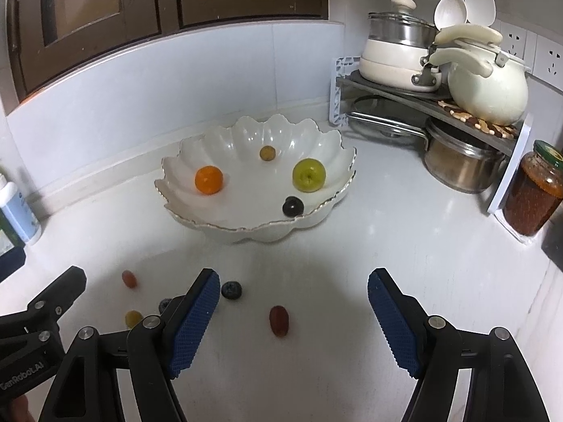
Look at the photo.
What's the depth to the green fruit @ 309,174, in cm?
about 34.2 cm
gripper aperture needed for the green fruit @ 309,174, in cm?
about 4.7 cm
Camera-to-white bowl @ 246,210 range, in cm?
about 34.3 cm
